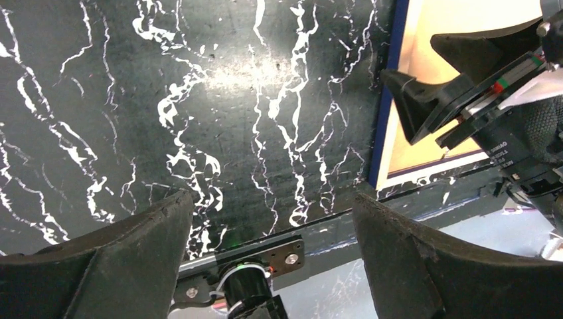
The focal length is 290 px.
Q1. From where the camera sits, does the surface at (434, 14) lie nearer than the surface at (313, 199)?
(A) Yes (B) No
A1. A

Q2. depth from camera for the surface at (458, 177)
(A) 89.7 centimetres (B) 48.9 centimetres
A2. B

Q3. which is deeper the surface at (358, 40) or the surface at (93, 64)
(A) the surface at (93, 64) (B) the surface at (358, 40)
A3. B

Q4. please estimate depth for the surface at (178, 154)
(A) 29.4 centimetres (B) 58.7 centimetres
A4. A

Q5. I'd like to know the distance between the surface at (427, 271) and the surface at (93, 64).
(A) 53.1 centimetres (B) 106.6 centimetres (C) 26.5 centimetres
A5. C

